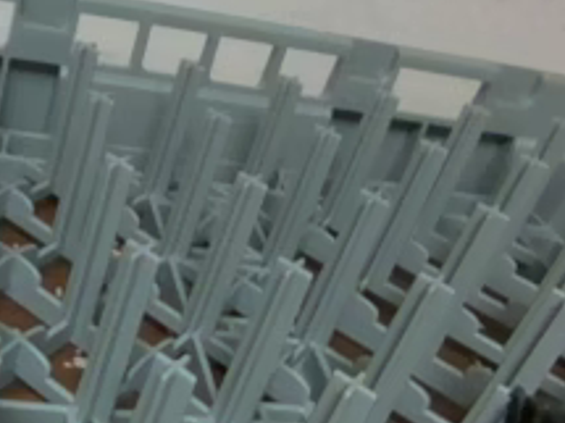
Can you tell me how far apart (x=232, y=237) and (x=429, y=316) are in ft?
0.266

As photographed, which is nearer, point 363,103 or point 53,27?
point 53,27

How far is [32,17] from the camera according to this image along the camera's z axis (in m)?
0.428

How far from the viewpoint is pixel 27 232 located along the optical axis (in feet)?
1.311

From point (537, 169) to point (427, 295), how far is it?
232 millimetres

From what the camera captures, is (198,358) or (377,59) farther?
(377,59)

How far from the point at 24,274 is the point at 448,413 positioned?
0.192 metres

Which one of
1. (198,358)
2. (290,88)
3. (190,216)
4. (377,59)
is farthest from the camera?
(377,59)

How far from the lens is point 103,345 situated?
0.291m

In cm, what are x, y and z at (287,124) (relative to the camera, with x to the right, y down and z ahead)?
(0.1, -4.8, 48.1)

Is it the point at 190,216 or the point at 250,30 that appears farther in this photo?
the point at 250,30

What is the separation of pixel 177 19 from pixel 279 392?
8.17 inches

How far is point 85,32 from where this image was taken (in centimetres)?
59.6

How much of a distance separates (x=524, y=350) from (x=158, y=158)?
7.67 inches

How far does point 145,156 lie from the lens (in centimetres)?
47.7

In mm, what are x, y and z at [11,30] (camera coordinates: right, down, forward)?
(-139, -95, 426)

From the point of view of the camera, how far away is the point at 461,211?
1.839ft

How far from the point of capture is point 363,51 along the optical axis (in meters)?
0.506

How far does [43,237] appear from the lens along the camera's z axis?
15.48 inches

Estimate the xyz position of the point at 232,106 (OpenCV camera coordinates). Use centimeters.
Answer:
(-2.9, -5.9, 48.5)

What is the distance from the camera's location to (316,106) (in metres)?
0.506

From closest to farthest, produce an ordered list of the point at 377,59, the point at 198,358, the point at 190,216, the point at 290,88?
1. the point at 198,358
2. the point at 190,216
3. the point at 290,88
4. the point at 377,59

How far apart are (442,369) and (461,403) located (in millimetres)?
16
